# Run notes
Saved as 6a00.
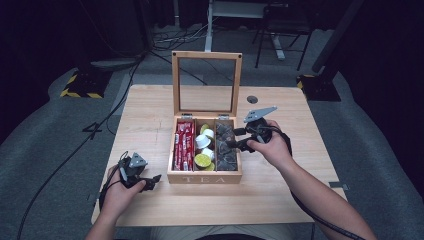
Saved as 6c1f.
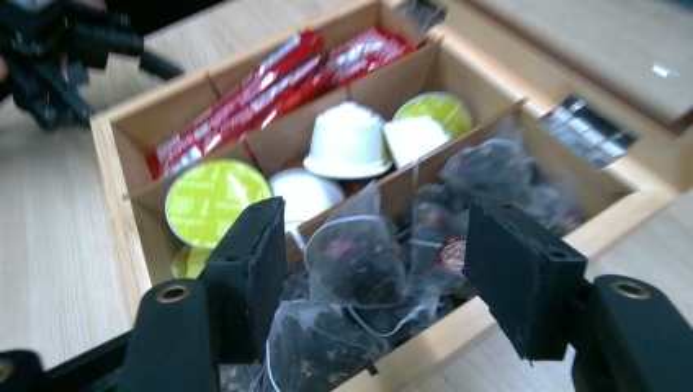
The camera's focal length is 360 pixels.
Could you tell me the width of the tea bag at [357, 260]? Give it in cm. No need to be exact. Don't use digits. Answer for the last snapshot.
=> Four centimetres
